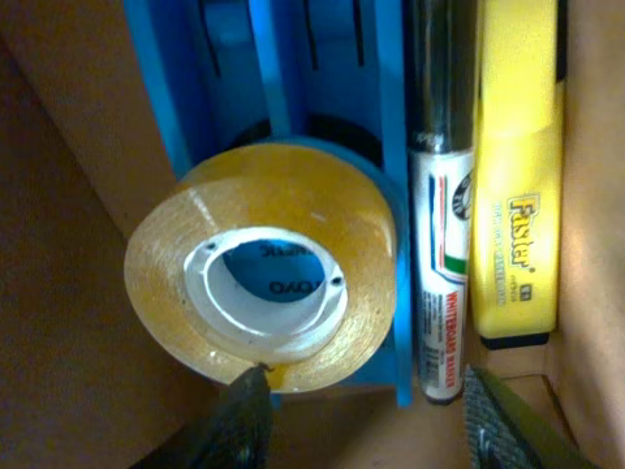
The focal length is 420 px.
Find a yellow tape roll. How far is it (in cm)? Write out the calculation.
Pixel: (267, 189)
Opposite edges: (125, 268), (393, 268)
Span in the image = 393 - 125 = 268 px
Physical span ≈ 5.3 cm
Depth = focal length · physical span / span in the image = 420 · 5.3 / 268 = 8.3 cm
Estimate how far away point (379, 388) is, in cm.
16.5
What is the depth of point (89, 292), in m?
0.118
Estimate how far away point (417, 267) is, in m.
0.114
